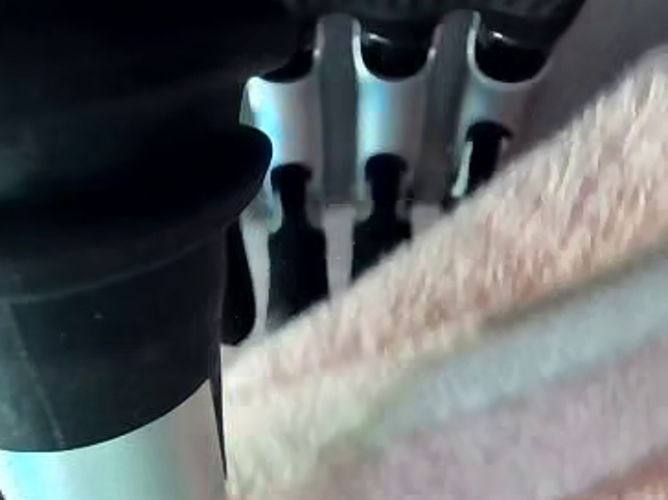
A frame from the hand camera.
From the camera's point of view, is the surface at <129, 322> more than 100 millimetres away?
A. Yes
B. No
B
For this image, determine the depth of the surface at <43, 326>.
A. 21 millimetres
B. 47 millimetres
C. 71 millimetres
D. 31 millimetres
C
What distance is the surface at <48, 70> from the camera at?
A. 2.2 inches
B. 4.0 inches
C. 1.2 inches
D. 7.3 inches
A
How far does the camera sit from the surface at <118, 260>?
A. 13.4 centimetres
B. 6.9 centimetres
B
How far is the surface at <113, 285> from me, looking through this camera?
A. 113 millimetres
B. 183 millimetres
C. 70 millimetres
C
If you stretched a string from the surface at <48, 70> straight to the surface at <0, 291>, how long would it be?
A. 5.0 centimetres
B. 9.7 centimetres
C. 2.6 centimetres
C
